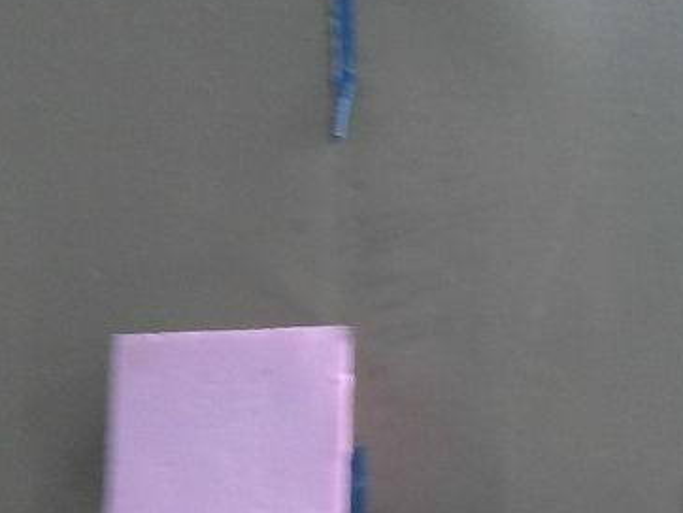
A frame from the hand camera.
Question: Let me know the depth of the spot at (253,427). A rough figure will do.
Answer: 23 cm

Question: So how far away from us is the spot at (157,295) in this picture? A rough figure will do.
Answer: 30 cm

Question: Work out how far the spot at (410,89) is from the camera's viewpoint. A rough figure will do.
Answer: 31 cm

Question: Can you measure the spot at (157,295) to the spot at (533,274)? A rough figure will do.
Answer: 13 cm

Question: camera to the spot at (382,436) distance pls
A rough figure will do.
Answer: 29 cm

